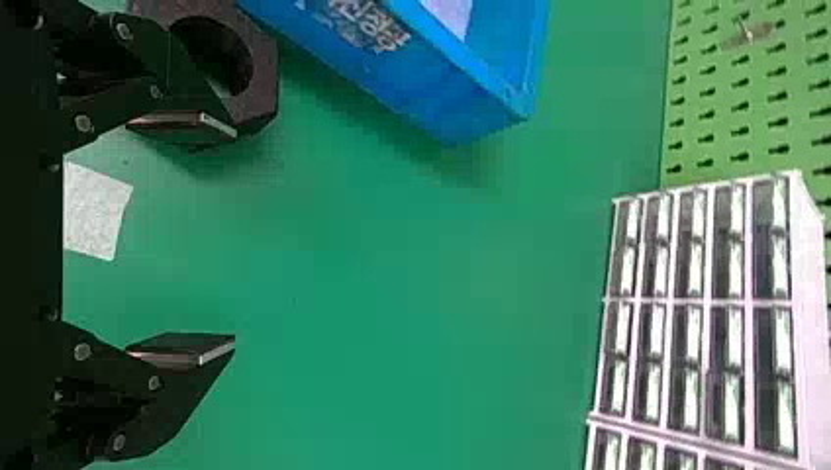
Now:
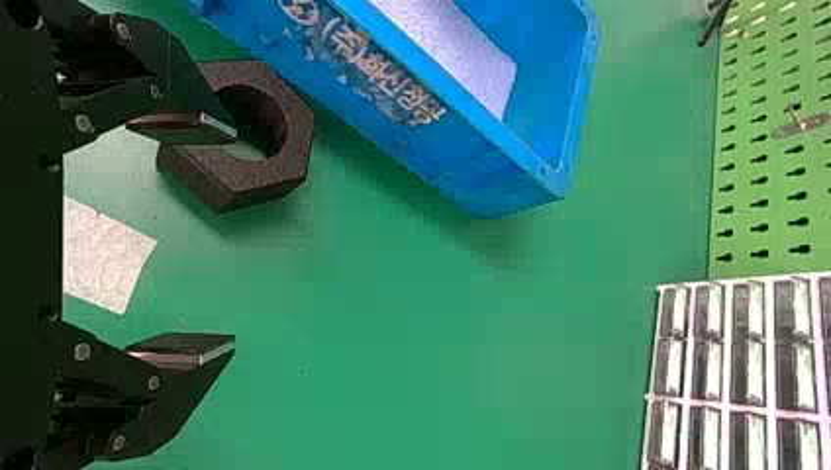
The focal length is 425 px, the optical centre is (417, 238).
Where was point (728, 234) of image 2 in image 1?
[678, 146]
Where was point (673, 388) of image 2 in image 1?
[626, 290]
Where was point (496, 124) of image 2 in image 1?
[460, 47]
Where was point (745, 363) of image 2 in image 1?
[688, 262]
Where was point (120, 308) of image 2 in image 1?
[108, 255]
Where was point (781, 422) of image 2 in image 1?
[714, 310]
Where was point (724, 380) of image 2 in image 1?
[669, 279]
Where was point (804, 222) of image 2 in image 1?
[745, 131]
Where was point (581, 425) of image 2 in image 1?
[546, 329]
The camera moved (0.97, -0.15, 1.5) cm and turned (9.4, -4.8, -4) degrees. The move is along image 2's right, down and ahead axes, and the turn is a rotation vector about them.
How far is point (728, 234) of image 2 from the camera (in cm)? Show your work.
In image 1: (678, 146)
Lens distortion: small
Corrected for the turn = (678, 146) rotated by (-9.4, 4.8, 4) degrees = (728, 234)
Shift in x = 728 − 728 = 0 px, too small to triangulate
Estimated depth ≈ 74.3 cm
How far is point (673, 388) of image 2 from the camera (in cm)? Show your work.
In image 1: (626, 290)
Lens distortion: small
Corrected for the turn = (626, 290) rotated by (-9.4, 4.8, 4) degrees = (674, 385)
Shift in y = 385 − 388 = -3 px, too small to triangulate
Estimated depth ≈ 52.9 cm
